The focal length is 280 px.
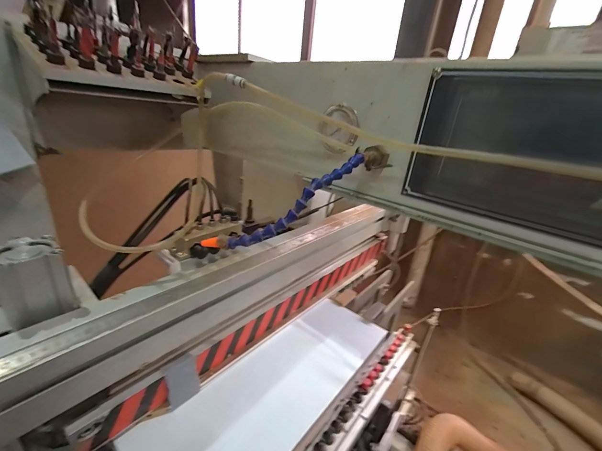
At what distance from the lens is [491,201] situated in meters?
0.353

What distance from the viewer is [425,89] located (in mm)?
371

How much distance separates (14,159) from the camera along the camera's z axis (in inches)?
25.30

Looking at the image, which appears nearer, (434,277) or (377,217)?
(377,217)

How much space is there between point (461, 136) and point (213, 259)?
1.409 feet

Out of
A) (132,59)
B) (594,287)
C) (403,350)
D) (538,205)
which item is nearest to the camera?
(538,205)

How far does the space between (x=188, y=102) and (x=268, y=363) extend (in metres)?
0.540

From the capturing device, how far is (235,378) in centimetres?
52.8

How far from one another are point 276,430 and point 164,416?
186 millimetres

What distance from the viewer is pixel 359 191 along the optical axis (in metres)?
0.461

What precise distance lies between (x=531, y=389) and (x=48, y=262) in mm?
2386

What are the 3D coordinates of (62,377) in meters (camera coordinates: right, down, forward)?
(-0.278, 0.177, 0.323)

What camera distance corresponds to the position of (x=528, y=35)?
1373 mm

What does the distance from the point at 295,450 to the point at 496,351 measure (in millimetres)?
2099

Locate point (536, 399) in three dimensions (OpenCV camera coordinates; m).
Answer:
(1.402, 1.035, 1.652)

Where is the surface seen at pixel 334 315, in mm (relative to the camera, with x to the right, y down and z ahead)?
(87, 237, 729)

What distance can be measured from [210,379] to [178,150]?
0.505 meters

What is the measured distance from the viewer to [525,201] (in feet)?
1.087

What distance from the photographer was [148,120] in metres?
0.612

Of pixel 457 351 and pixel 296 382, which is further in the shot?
pixel 457 351

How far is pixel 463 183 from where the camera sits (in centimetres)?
36.4

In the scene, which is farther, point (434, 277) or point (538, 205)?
point (434, 277)

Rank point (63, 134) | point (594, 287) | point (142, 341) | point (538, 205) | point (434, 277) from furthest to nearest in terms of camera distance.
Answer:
point (434, 277) > point (594, 287) > point (63, 134) > point (142, 341) > point (538, 205)
